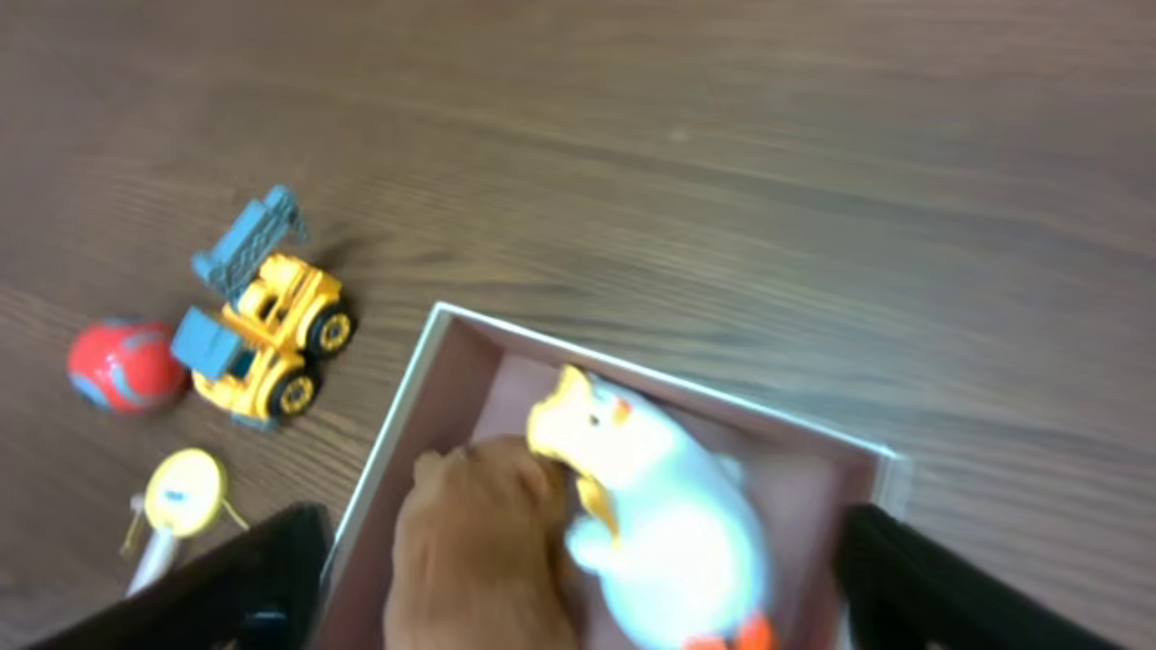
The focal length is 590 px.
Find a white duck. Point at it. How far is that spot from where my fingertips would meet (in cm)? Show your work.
Where the fingertips would meet: at (571, 538), depth ≈ 9.5 cm
White duck: at (669, 538), depth ≈ 23.1 cm
Ahead = object depth - fingertip depth = 23.1 - 9.5 = 13.6 cm
Right of the fingertips ≈ 3.8 cm
Down from the fingertips ≈ 5.1 cm
Straight-line distance = √(ahead² + right² + down²) = √(13.6² + 3.8² + 5.1²) = 15.0 cm
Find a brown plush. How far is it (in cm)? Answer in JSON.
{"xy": [479, 557], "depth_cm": 23.6}
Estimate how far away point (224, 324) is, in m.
0.316
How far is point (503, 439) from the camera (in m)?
0.278
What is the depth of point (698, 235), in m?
0.336
